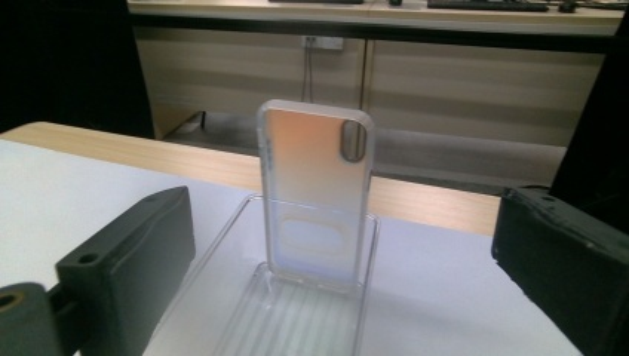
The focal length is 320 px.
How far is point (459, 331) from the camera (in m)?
0.231
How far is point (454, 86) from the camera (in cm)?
130.7
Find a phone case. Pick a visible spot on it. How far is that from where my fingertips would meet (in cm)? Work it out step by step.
Where the fingertips would meet: pixel (339, 196), depth: about 11.2 cm
Phone case: pixel (315, 137), depth: about 19.8 cm
Forward = object depth - fingertip depth = 19.8 - 11.2 = 8.6 cm
Right of the fingertips: about -0.8 cm
Down from the fingertips: about -3.1 cm
Straight-line distance = sqrt(forward^2 + right^2 + down^2) = sqrt(8.6^2 + (-0.8)^2 + (-3.1)^2) = 9.2 cm
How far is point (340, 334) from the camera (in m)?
0.227
